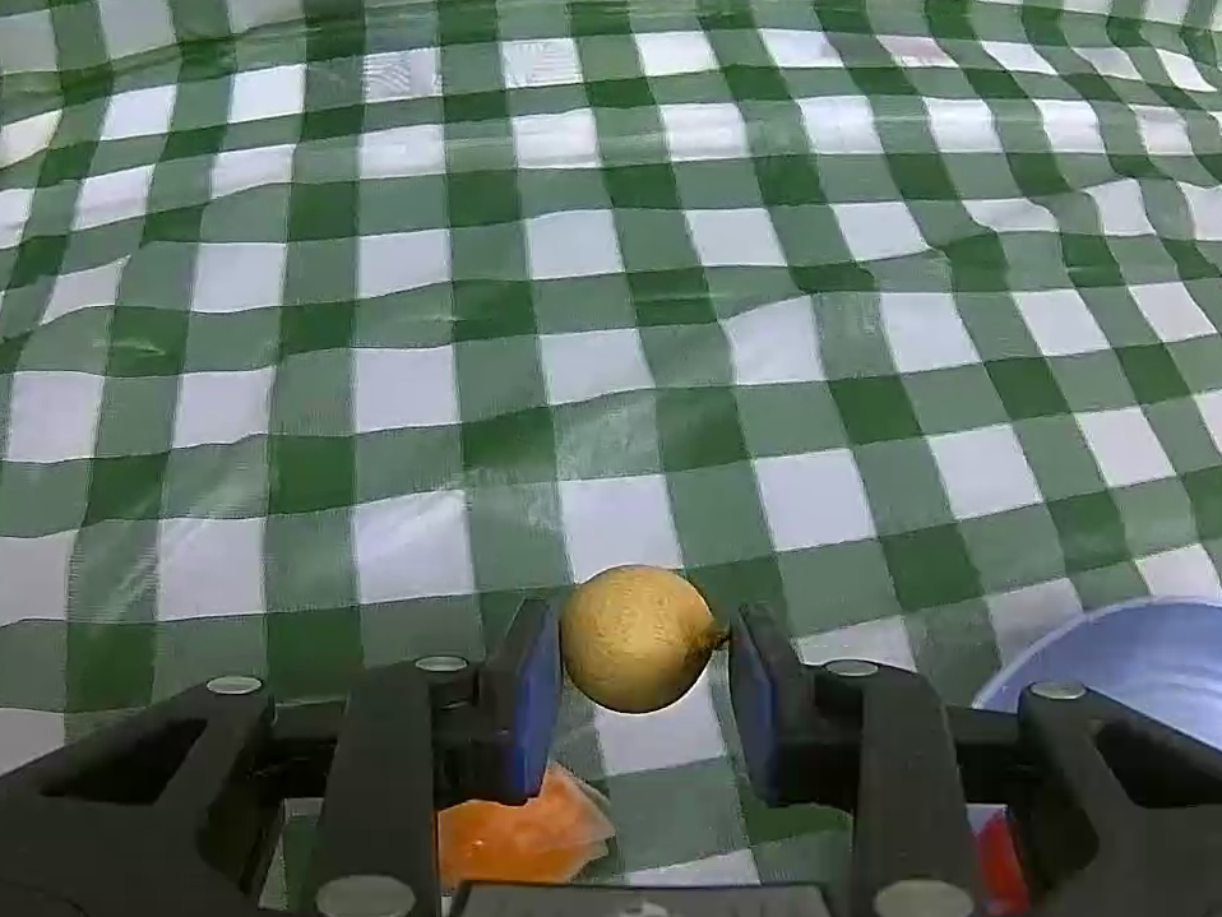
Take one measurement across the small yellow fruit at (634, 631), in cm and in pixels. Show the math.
Physical size ≈ 2.2 cm
Edges: (604, 572), (670, 703)
Size in the image = sqrt((670 - 604)^2 + (703 - 572)^2) = 147 px
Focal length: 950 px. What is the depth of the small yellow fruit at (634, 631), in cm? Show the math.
Depth = focal length * physical size / size in the image = 950 * 2.2 / 147 = 14.2 cm
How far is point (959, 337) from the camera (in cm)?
32.5
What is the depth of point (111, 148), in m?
0.34
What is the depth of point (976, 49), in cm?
43.5
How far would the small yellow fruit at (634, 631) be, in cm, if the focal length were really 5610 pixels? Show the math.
Depth = focal length * physical size / size in the image = 5610 * 2.2 / 147 = 84.0 cm
